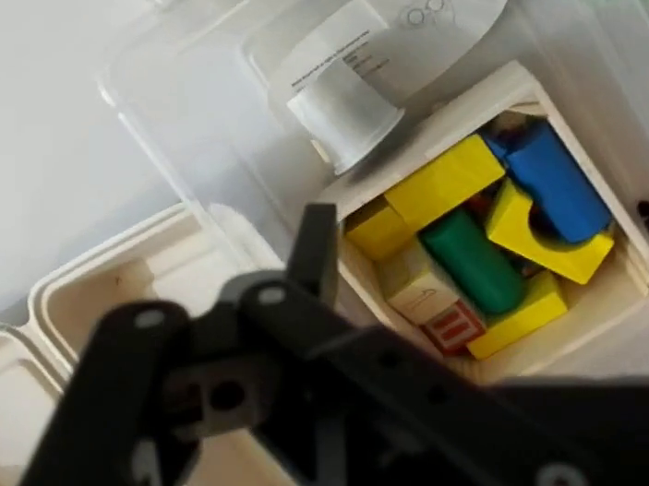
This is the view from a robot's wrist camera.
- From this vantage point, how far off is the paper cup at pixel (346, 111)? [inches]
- Approximately 13.3 inches
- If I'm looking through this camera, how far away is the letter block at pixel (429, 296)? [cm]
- Approximately 36.1 centimeters
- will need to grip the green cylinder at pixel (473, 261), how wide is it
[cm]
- Approximately 2.8 centimeters
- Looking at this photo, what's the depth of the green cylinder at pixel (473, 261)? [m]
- Approximately 0.369 meters
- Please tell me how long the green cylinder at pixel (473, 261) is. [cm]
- Approximately 6.6 centimeters
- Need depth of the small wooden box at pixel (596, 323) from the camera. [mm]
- Approximately 355 millimeters
